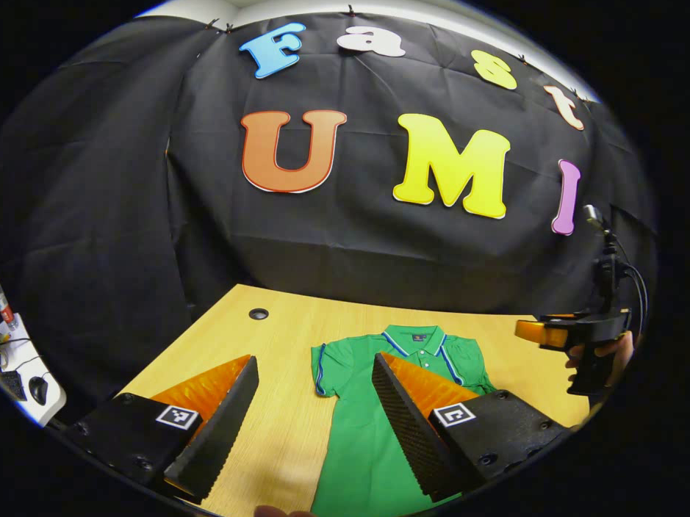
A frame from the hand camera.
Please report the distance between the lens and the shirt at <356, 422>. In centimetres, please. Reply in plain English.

In camera coordinates, the shirt at <356, 422> has a depth of 29.0 cm.

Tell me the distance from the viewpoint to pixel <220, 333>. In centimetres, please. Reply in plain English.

Pixel <220, 333> sits 46.7 cm from the camera.

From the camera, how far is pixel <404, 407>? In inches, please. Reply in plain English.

The distance between the lens and pixel <404, 407> is 3.4 in.

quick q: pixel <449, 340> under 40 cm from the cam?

No

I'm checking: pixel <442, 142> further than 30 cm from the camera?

Yes

